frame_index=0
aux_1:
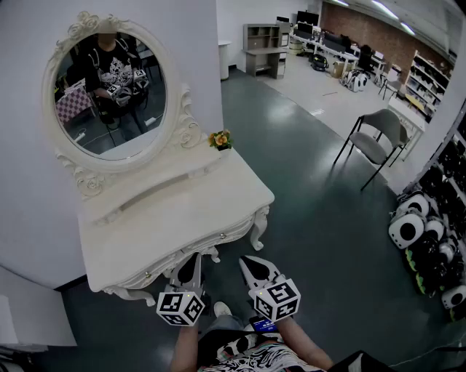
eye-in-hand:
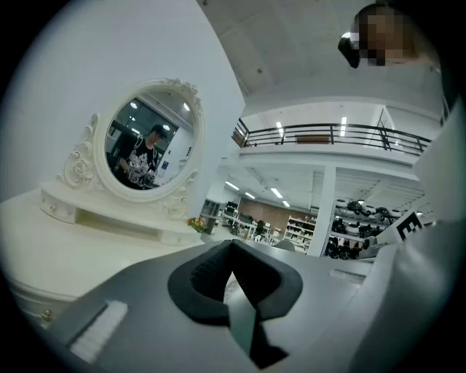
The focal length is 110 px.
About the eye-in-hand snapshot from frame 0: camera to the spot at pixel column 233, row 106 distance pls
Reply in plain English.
0.82 meters or so.
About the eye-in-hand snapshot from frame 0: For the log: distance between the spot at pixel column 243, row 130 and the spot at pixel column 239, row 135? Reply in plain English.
approx 0.53 meters
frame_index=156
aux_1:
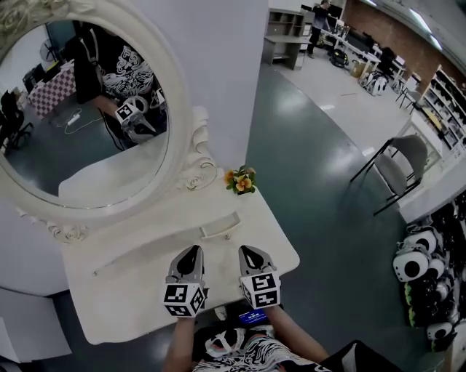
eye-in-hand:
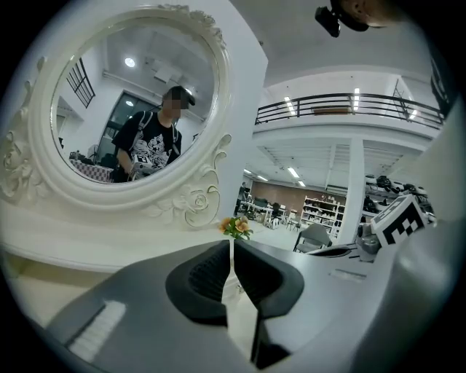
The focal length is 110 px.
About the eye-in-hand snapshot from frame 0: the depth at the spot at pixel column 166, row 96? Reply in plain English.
About 0.44 meters.
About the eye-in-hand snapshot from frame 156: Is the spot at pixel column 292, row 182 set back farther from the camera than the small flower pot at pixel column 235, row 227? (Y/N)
Y.
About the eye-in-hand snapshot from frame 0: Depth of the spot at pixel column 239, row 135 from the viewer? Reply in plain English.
I'd say 3.47 meters.
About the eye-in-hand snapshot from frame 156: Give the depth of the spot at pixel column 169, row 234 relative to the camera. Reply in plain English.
About 0.25 meters from the camera.
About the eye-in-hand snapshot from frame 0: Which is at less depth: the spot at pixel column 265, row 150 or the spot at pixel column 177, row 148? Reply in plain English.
Should be the spot at pixel column 177, row 148.
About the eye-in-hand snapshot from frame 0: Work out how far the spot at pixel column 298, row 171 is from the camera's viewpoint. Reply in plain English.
The spot at pixel column 298, row 171 sits about 2.86 meters away.
